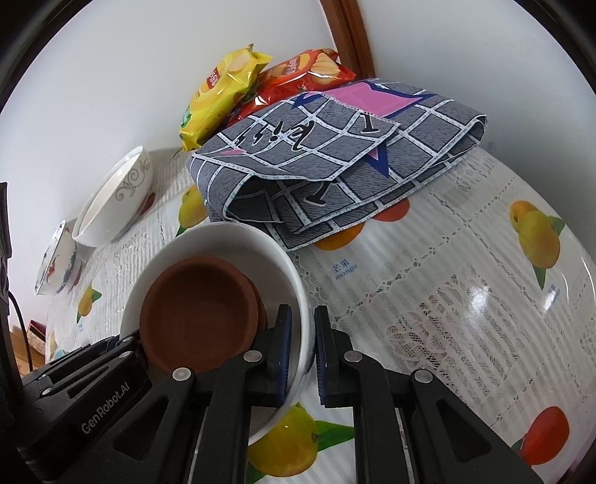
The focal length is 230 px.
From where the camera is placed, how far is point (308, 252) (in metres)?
0.164

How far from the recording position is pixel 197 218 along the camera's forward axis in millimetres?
228

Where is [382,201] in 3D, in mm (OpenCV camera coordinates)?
(59, -39, 159)

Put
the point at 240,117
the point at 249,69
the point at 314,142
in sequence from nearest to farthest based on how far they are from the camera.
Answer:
the point at 314,142 → the point at 249,69 → the point at 240,117

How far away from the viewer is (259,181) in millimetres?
177

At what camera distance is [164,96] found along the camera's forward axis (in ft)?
0.944

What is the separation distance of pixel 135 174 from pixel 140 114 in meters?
0.169

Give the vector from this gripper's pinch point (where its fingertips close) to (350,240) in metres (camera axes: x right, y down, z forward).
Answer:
(0.032, -0.046, 0.031)

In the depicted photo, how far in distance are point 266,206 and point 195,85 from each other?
35.2 cm

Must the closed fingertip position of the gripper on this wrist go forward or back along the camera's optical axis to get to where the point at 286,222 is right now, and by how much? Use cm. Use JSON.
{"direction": "forward", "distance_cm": 2.4}

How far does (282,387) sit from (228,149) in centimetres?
21.7

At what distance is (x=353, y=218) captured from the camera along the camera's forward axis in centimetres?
15.6

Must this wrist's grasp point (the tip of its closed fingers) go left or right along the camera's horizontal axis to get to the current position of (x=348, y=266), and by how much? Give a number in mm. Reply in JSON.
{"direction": "right", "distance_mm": 29}

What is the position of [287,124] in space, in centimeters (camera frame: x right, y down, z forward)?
(-1.6, -12.8, 20.1)

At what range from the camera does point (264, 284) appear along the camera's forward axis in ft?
0.411

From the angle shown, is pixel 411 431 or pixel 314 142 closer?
pixel 411 431

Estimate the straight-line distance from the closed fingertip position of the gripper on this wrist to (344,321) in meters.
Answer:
0.025

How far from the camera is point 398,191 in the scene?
159 mm

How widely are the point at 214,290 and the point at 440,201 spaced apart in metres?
0.173

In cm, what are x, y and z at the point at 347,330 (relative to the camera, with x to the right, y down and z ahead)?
(2.7, 4.6, 13.1)

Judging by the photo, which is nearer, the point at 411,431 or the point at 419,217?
the point at 411,431

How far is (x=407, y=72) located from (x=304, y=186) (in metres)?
0.370

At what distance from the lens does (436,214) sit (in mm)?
150

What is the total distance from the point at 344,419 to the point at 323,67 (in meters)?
0.357

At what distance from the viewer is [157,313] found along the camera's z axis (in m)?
0.109

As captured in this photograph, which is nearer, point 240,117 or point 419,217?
point 419,217

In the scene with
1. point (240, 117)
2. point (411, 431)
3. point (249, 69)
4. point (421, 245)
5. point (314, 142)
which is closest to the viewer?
point (411, 431)
